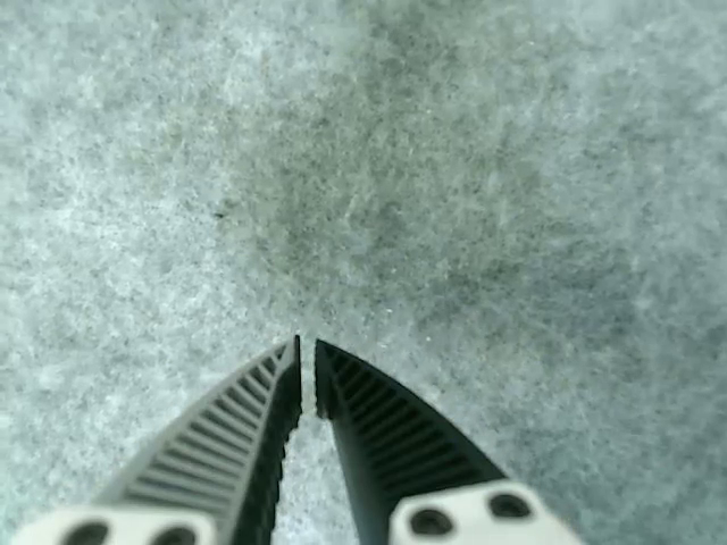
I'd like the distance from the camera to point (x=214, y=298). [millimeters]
I'd estimate 134 millimeters.
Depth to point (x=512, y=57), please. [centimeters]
Estimated at 11.3 centimeters.
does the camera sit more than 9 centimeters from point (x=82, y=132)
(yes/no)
Yes.
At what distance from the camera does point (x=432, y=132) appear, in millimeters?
About 118 millimeters.
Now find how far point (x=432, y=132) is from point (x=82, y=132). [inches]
Close to 3.4 inches.
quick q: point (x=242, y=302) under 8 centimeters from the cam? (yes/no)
No.
